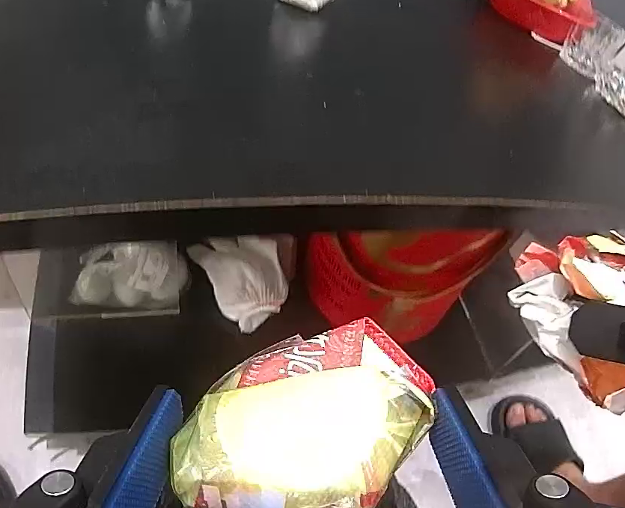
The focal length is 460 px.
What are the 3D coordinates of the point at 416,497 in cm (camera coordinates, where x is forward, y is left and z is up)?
(52.4, -13.5, -31.1)

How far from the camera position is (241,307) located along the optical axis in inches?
21.41

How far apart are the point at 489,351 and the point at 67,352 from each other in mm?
561

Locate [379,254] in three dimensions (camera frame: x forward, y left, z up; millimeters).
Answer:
(478, -69, 0)

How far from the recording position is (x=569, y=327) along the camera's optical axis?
0.455ft

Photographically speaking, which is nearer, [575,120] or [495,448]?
[495,448]

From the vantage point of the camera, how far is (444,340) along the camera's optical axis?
0.615 metres

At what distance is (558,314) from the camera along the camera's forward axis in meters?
0.146

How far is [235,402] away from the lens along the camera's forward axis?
10.1 cm

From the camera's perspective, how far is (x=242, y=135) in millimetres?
243

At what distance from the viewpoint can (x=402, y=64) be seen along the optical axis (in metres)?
0.351

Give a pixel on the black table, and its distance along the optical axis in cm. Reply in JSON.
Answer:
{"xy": [233, 116], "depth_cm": 25.4}

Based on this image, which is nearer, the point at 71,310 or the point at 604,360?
the point at 604,360

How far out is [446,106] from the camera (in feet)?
1.046

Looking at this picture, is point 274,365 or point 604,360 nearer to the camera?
point 274,365

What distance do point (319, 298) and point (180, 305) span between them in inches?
6.97

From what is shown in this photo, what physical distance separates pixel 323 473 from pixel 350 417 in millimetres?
15

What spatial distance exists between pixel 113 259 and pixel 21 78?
0.874 feet

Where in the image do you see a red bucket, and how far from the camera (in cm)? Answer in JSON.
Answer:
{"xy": [397, 280], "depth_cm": 49.2}
